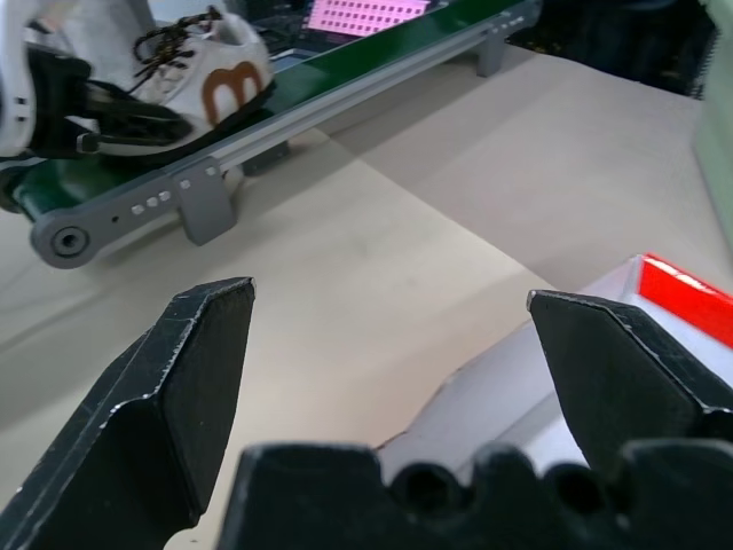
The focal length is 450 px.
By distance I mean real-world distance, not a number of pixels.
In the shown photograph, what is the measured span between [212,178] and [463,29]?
0.367 metres

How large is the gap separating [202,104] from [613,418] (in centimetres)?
33.8

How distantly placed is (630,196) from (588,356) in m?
0.361

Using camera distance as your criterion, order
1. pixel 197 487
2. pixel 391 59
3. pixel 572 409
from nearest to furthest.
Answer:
1. pixel 197 487
2. pixel 572 409
3. pixel 391 59

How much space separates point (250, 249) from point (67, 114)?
145 millimetres

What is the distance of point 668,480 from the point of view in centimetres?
4.8

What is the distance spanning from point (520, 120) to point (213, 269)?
0.363 metres

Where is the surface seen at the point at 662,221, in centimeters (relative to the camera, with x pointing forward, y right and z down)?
(35.2, 23.6, -4.0)

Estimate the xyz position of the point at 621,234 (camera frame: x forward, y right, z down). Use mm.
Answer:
(345, 199, -29)

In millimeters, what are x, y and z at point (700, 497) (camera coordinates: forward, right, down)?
(47, 35, 23)

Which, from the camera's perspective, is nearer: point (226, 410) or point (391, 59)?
point (226, 410)

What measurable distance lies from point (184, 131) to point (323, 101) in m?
0.131

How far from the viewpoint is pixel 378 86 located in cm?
44.5

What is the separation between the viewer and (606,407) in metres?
0.076

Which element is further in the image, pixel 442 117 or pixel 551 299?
pixel 442 117

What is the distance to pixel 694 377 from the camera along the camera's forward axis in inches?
2.48

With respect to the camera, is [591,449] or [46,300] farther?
[46,300]

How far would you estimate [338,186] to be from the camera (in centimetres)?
41.2

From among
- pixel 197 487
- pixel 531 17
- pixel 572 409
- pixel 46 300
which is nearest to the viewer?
pixel 197 487

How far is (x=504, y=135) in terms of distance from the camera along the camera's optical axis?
0.472 m

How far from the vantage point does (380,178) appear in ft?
1.375

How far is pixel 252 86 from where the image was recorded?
365 millimetres

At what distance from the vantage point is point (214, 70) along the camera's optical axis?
0.337m
